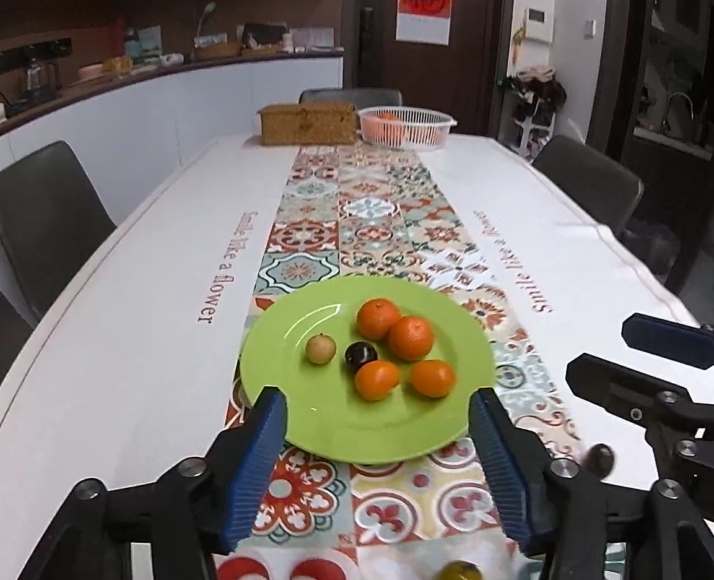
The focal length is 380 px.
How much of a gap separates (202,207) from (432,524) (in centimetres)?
60.7

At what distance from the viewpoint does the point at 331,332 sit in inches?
14.42

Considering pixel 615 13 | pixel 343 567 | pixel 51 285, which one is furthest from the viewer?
pixel 615 13

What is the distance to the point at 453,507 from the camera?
0.744 feet

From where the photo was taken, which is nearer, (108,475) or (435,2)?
(108,475)

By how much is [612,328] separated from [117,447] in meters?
0.528

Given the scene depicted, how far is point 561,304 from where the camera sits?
1.367 ft

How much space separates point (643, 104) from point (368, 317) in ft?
7.820

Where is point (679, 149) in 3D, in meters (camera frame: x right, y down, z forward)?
(1.921, -0.870, 1.561)

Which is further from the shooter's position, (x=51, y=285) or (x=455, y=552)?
(x=51, y=285)

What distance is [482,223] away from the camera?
58.7 cm

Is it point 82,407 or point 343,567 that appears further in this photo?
point 82,407

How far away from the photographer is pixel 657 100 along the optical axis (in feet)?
5.999

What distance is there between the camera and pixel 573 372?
13.5 cm

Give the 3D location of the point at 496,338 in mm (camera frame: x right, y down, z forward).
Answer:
(142, 50, 368)

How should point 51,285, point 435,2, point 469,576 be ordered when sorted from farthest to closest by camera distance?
point 435,2, point 51,285, point 469,576

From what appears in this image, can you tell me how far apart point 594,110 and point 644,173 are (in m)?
0.535

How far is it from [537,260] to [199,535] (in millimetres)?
533

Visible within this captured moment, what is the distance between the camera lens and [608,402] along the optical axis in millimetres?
114

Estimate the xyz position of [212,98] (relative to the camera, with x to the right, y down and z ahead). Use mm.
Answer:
(-758, -989, 1697)

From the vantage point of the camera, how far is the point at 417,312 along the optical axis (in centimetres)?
38.0

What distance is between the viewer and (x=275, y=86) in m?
1.705

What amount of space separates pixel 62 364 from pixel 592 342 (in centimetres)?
58.7
